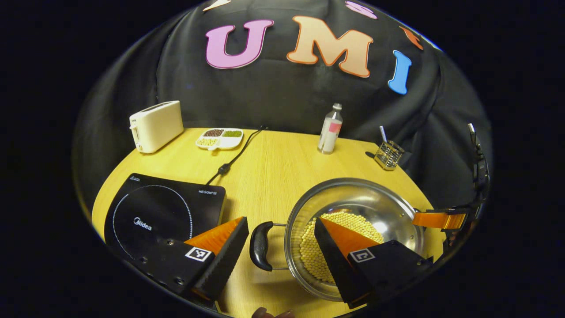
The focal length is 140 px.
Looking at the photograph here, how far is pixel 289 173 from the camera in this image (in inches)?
13.94

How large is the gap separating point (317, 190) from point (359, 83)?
532mm

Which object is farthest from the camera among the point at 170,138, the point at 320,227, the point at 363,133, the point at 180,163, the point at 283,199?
the point at 363,133

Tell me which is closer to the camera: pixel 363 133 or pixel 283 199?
pixel 283 199

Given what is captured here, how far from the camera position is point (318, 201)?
214 millimetres

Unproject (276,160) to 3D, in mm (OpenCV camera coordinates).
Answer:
(-19, -4, 393)

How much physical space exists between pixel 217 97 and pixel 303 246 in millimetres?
662

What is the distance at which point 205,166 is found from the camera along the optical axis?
1.099 feet

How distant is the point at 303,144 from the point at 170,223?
0.468m

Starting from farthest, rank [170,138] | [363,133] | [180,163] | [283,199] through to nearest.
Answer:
[363,133], [170,138], [180,163], [283,199]

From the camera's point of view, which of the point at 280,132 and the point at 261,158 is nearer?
the point at 261,158

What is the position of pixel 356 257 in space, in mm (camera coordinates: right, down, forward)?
(48, 70, 62)

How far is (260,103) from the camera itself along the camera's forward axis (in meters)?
0.535

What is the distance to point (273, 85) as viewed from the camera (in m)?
0.480

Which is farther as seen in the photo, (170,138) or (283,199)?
(170,138)

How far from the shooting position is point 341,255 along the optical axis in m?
0.075

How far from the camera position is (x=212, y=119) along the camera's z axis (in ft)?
1.927

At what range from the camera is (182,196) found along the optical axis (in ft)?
0.607

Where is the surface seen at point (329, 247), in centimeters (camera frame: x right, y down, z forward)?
(4.0, 8.3, 9.5)

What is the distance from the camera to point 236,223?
0.128 meters

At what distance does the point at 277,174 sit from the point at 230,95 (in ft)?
1.480

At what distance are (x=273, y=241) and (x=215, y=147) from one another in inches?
13.17

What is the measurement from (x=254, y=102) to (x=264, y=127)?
13.3 centimetres
